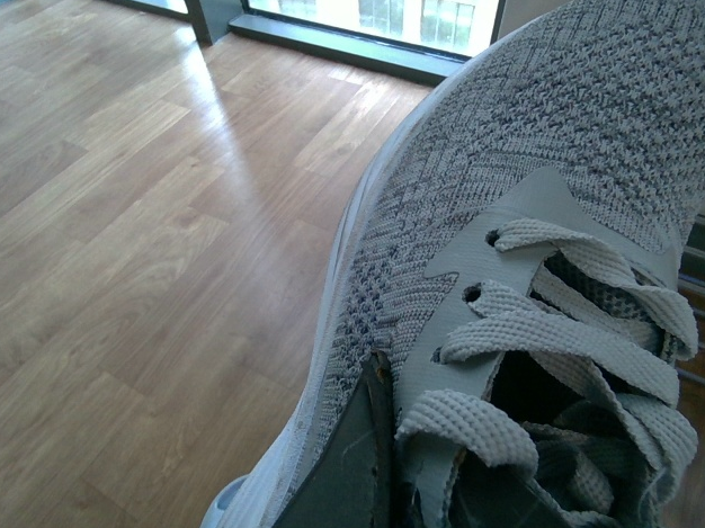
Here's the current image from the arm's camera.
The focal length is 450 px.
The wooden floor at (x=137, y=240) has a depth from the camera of 90.0 cm.
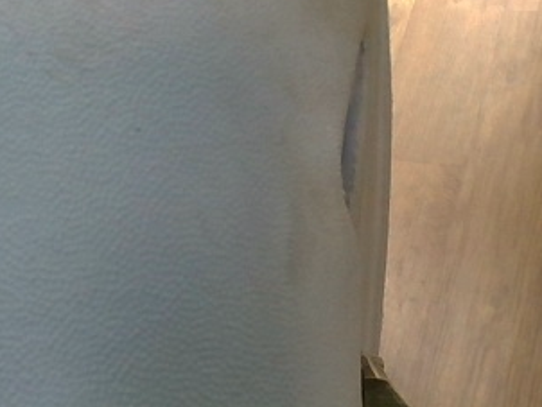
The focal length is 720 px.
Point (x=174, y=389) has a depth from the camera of 6.1 cm.
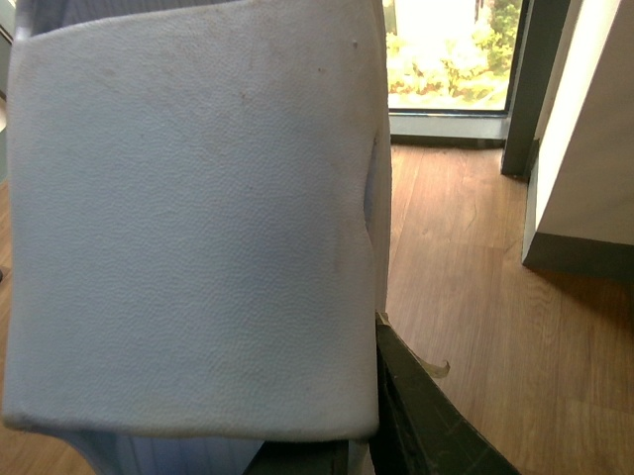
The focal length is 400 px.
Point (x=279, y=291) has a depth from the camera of 6.2 cm.
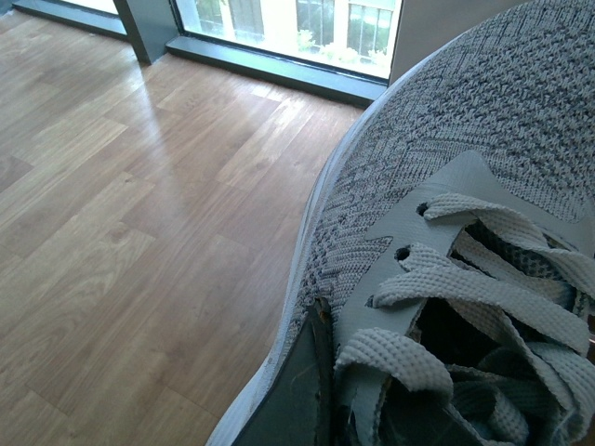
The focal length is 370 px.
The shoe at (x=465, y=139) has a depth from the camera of 10.0 cm.
